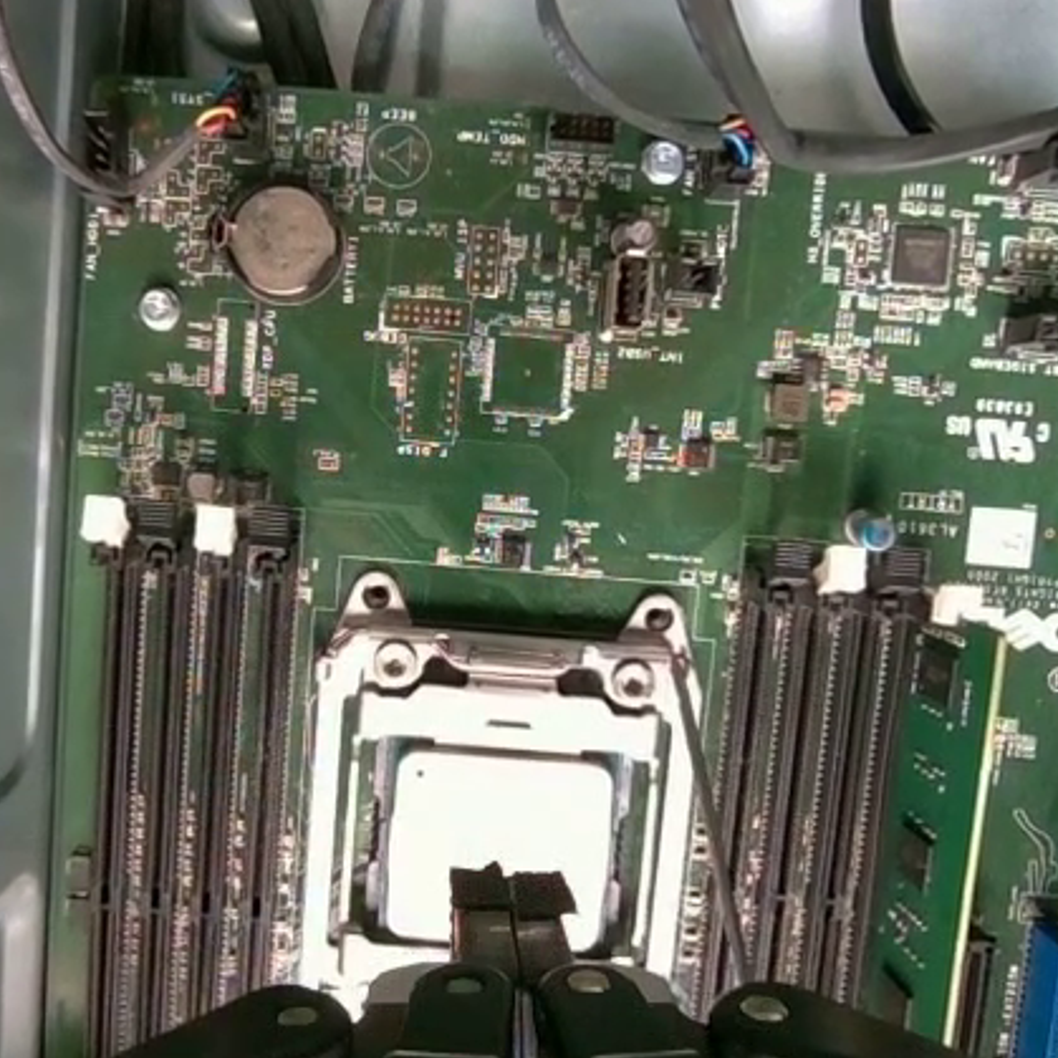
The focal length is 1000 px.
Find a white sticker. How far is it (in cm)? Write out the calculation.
Location: (1001, 534)
Opposite edges: (967, 535), (1032, 541)
Apparent size = √((1032 − 967)² + (541 − 535)²) = 65 px
True size ≈ 1.3 cm
Depth = focal length × true size ÷ apparent size = 1000 × 1.3 ÷ 65 = 20.0 cm
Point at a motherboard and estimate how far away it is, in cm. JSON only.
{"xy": [518, 438], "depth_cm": 19.6}
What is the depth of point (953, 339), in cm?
19.3
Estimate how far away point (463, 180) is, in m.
0.19
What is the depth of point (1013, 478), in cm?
19.5
